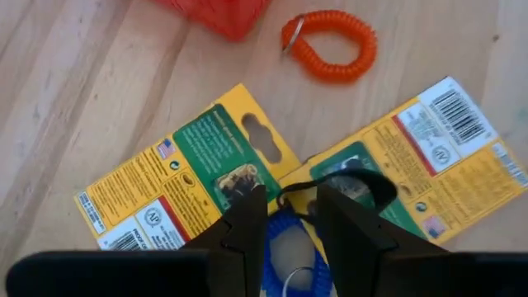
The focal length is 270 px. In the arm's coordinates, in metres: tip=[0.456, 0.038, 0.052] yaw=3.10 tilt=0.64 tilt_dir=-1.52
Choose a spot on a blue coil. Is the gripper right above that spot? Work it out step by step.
Blue coil: at (284, 247)
Going straight down, the gripper lands at: (289, 202)
Gap right in the image: about -0.003 m
Gap up in the image: about -0.023 m
Image right, in the arm's axes = (cos(yaw), sin(yaw)) = (cos(3.10), sin(3.10)) = (-0.999, 0.042)
Image up, in the arm's axes = (-sin(yaw), cos(yaw)) = (-0.042, -0.999)
Move = gap right * image right + gap up * image up = -0.003 * (-0.999, 0.042) + (-0.023) * (-0.042, -0.999) = (0.004, 0.023) m
Target = tip + move = (0.456, 0.038) + (0.004, 0.023) = (0.460, 0.061) m
Distance to move = sqrt(0.004^2 + 0.023^2) = 0.023 m
Lined up (within 0.02 m)? 0.023 >= 0.02, so no
